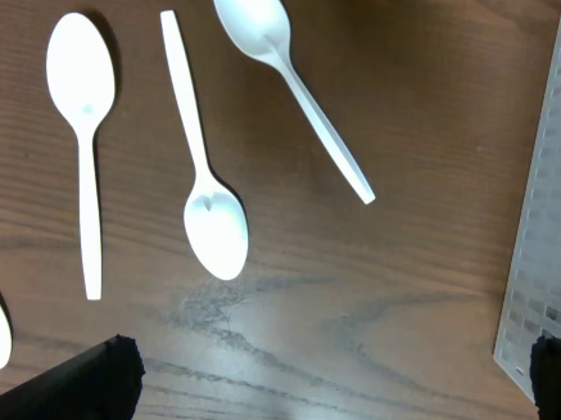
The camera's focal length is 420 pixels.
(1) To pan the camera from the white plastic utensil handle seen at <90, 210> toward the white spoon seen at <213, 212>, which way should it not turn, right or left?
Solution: left
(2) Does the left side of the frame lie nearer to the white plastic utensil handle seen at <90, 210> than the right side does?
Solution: yes
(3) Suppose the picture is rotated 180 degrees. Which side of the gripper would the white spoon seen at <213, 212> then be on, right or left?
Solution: right
